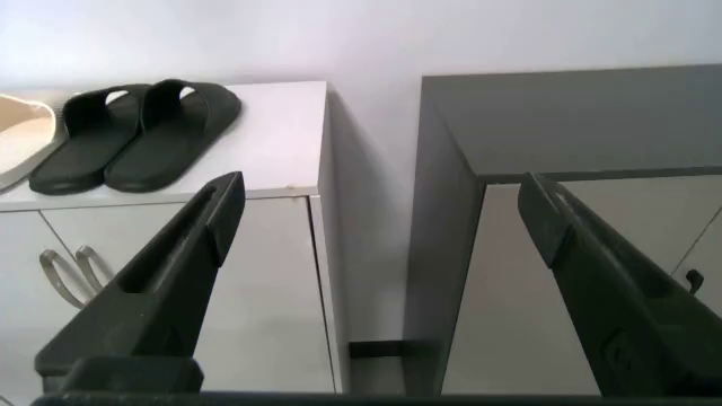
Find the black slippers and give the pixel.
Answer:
[137,129]

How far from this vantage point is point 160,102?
0.452 meters

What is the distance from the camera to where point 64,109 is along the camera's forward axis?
0.409 metres

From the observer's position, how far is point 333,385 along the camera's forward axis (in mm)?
569

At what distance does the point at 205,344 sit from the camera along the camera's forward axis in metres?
0.495
